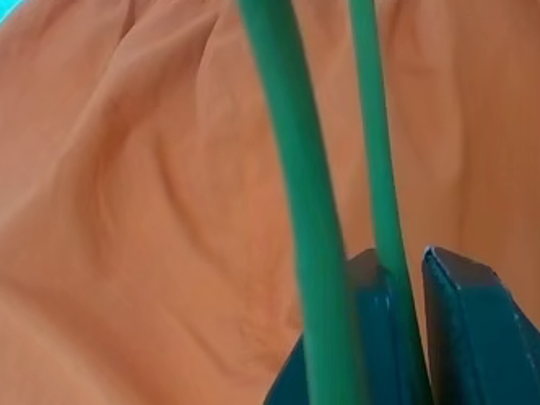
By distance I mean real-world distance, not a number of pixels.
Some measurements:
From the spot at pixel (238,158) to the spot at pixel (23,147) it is 104 mm.
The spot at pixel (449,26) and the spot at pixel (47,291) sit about 189 mm from each other.
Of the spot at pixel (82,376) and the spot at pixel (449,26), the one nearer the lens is the spot at pixel (449,26).
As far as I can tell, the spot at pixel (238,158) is 251 mm from the camera.
